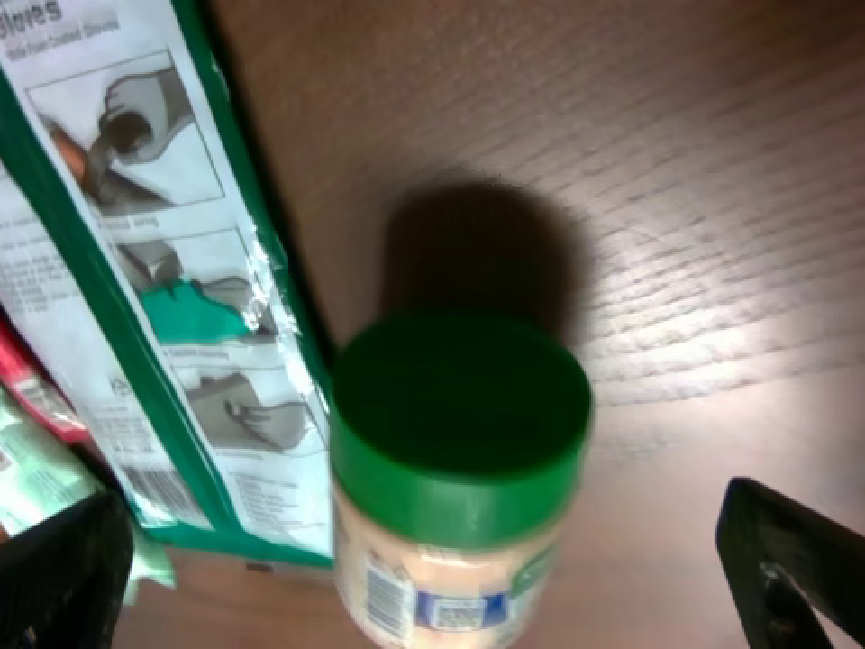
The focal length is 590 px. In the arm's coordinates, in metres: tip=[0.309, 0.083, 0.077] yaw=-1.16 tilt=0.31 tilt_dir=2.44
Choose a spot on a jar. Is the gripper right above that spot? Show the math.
Jar: pixel (455, 487)
Spot straight below the gripper: (493, 307)
Offset right in the picture ≈ 0.002 m
Offset up in the picture ≈ -0.012 m
Picture right, in the arm's axes = (cos(yaw), sin(yaw)) = (cos(-1.16), sin(-1.16)) = (0.399, -0.917)
Picture up, in the arm's axes = (-sin(yaw), cos(yaw)) = (0.917, 0.399)
Move = offset right × picture right + offset up × picture up = 0.002 × (0.399, -0.917) + (-0.012) × (0.917, 0.399) = (-0.010, -0.007) m
Goal = tip + move = (0.309, 0.083) + (-0.010, -0.007) = (0.299, 0.076) m
Distance to move = √((-0.010)² + (-0.007)²) = 0.012 m
Lined up (within 0.02 m)? 0.012 < 0.02, so yes
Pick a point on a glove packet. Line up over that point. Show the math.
Glove packet: pixel (112, 235)
Spot straight below the gripper: (493, 307)
Offset right in the picture ≈ -0.119 m
Offset up in the picture ≈ 0.006 m
Picture right, in the arm's axes = (cos(yaw), sin(yaw)) = (cos(-1.16), sin(-1.16)) = (0.399, -0.917)
Picture up, in the arm's axes = (-sin(yaw), cos(yaw)) = (0.917, 0.399)
Move = offset right × picture right + offset up × picture up = -0.119 × (0.399, -0.917) + 0.006 × (0.917, 0.399) = (-0.042, 0.112) m
Goal = tip + move = (0.309, 0.083) + (-0.042, 0.112) = (0.267, 0.195) m
Distance to move = √((-0.042)² + 0.112²) = 0.120 m
Lined up already (within 0.02 m)? 0.120 ≥ 0.02, so no
